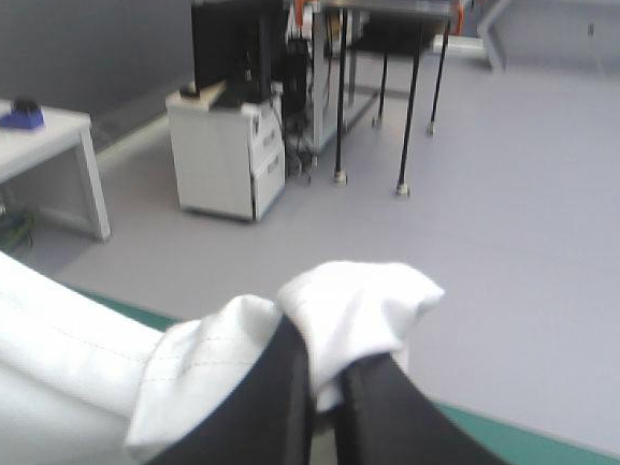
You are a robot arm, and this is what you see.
**Question:** Need depth of the T-shirt at <352, 317> from the camera.
[A] 0.7 feet [B] 0.2 feet [C] 0.3 feet
**Answer:** [C] 0.3 feet

**Question:** How far into the scene is pixel <132, 45>, counting from the camera?
[A] 11.0 feet [B] 5.2 feet
**Answer:** [A] 11.0 feet

**Question:** In this picture, how far from the camera is pixel <166, 56>?
[A] 12.2 feet [B] 124.6 feet [C] 57.4 feet [D] 26.4 feet
**Answer:** [A] 12.2 feet

**Question:** Next, the distance between pixel <166, 56> and the T-shirt at <352, 317>.
[A] 44.4 feet [B] 29.5 feet [C] 19.6 feet [D] 13.0 feet
**Answer:** [D] 13.0 feet

**Question:** In terms of depth, which comes first from the camera: pixel <605, 363> or pixel <147, 25>?
[A] pixel <147, 25> [B] pixel <605, 363>
**Answer:** [B] pixel <605, 363>

**Question:** From where the camera stands, is pixel <216, 137> or pixel <452, 154> closer?
[A] pixel <216, 137> [B] pixel <452, 154>
**Answer:** [A] pixel <216, 137>

